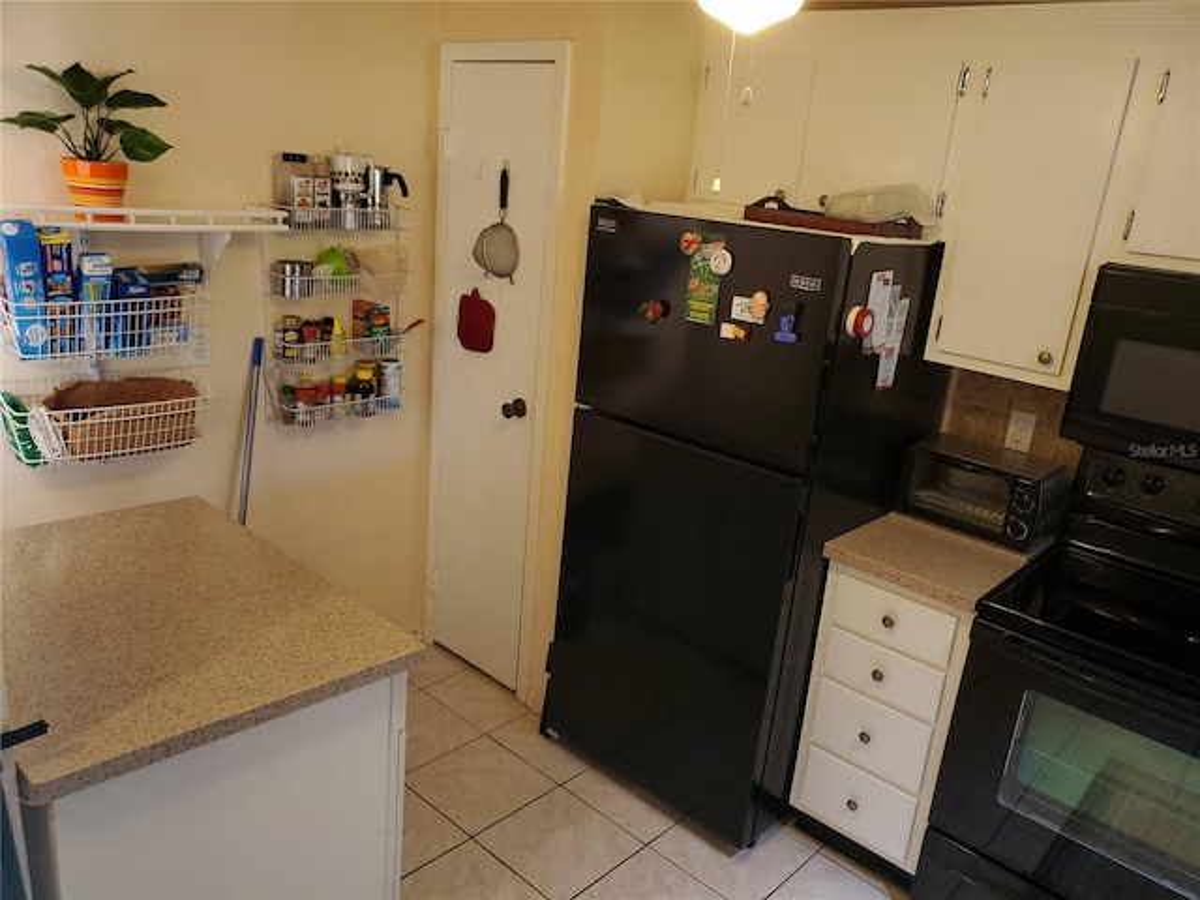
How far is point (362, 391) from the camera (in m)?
2.893
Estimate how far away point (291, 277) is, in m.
2.631
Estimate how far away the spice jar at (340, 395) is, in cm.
285.0
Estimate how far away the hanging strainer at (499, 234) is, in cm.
285.0
